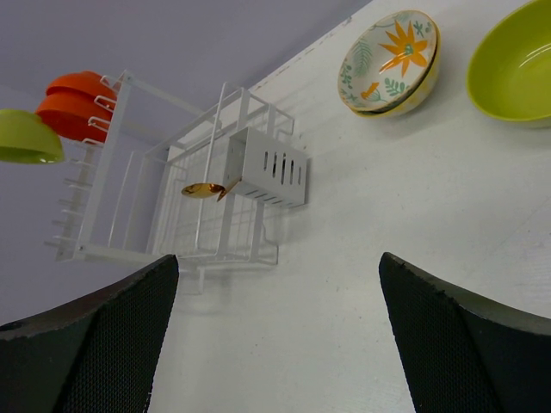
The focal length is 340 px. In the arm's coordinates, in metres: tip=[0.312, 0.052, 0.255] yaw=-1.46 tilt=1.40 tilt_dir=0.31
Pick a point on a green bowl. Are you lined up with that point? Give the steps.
Green bowl: pixel (510, 68)
Where the gripper would land if lowered straight down: (486, 308)
Gap right in the picture ≈ 0.080 m
Gap up in the picture ≈ 0.208 m
Picture right, in the arm's axes = (cos(yaw), sin(yaw)) = (cos(-1.46), sin(-1.46)) = (0.111, -0.994)
Picture up, in the arm's axes = (-sin(yaw), cos(yaw)) = (0.994, 0.111)
Move = gap right * picture right + gap up * picture up = 0.080 * (0.111, -0.994) + 0.208 * (0.994, 0.111) = (0.216, -0.056) m
Target = tip + move = (0.312, 0.052) + (0.216, -0.056) = (0.528, -0.004) m
Length of the move = sqrt(0.216^2 + (-0.056)^2) = 0.223 m
Lined up (within 0.02 m)? 0.223 >= 0.02, so no
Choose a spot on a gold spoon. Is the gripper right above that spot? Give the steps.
Gold spoon: pixel (198, 191)
Where the gripper would land if lowered straight down: (486, 308)
Gap right in the picture ≈ -0.219 m
Gap up in the picture ≈ 0.141 m
Picture right, in the arm's axes = (cos(yaw), sin(yaw)) = (cos(-1.46), sin(-1.46)) = (0.111, -0.994)
Picture up, in the arm's axes = (-sin(yaw), cos(yaw)) = (0.994, 0.111)
Move = gap right * picture right + gap up * picture up = -0.219 * (0.111, -0.994) + 0.141 * (0.994, 0.111) = (0.116, 0.233) m
Target = tip + move = (0.312, 0.052) + (0.116, 0.233) = (0.428, 0.285) m
Length of the move = sqrt(0.116^2 + 0.233^2) = 0.260 m
Lined up (within 0.02 m)? 0.260 >= 0.02, so no
